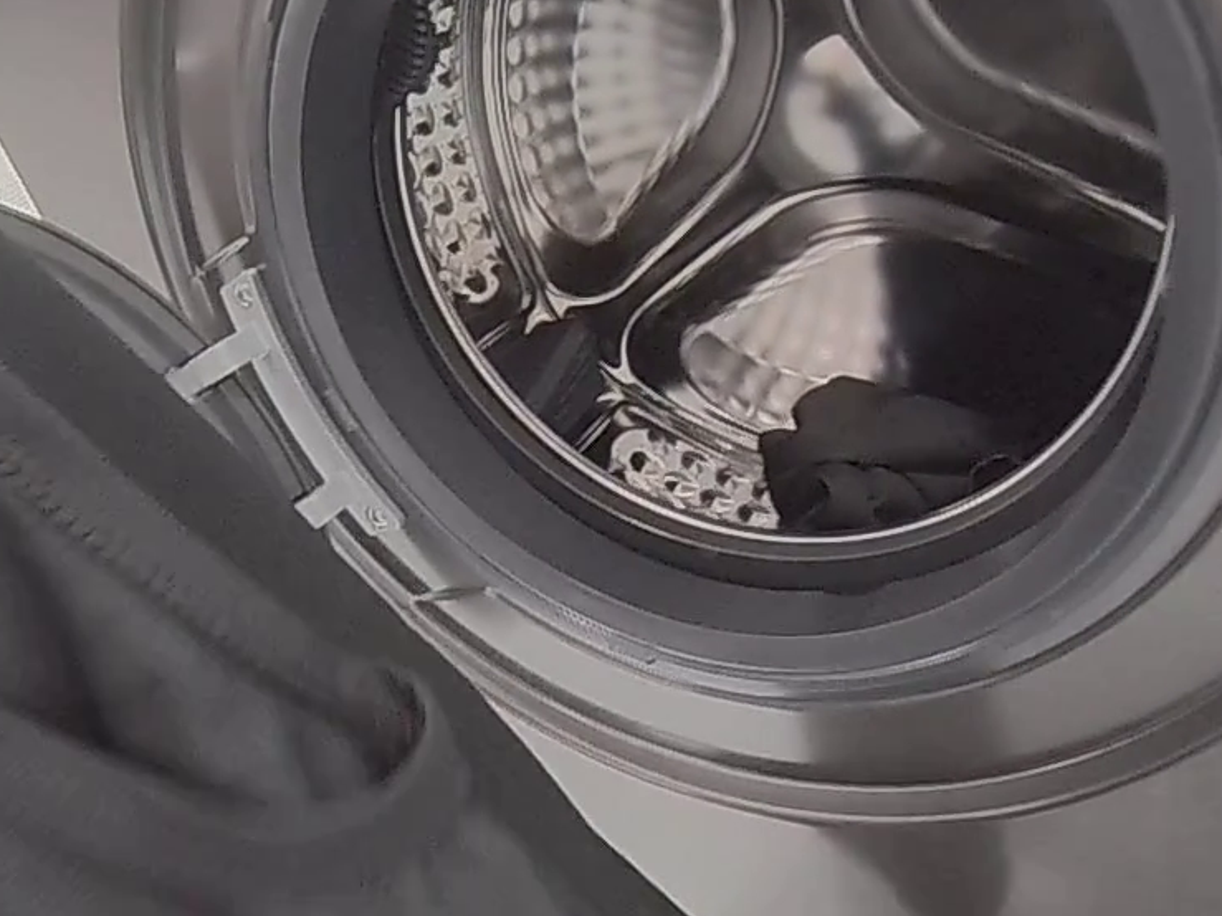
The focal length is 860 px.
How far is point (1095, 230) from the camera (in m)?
0.41
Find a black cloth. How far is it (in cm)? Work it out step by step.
Position in the image: (868, 453)
Endpoints: (766, 475), (995, 421)
Apparent size = sqrt((995 - 766)^2 + (475 - 421)^2) = 235 px
Actual size: about 11.0 cm
Distance from the camera = focal length * actual size / apparent size = 860 * 11.0 / 235 = 40.3 cm
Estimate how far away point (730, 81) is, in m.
0.46
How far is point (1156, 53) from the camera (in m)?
0.15
